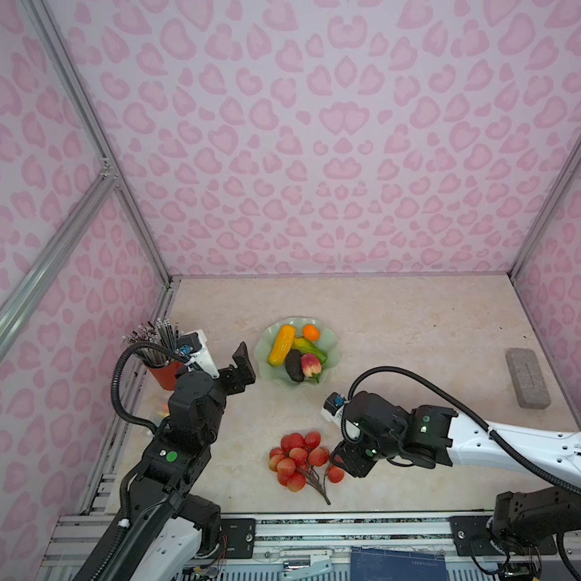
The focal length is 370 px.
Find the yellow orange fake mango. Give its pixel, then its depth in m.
(285, 340), 0.997 m
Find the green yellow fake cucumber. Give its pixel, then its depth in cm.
(304, 347), 100.1 cm
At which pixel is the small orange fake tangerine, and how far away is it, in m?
(310, 331), 1.014 m
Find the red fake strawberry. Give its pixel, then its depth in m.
(310, 364), 0.937 m
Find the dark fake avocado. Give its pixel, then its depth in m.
(293, 358), 0.985 m
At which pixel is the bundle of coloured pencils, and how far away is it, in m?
(163, 331), 0.924 m
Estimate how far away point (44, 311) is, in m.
0.752
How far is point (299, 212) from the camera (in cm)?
108.7
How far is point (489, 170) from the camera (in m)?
0.988
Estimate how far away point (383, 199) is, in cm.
106.2
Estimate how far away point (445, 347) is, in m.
1.050
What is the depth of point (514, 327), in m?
1.100
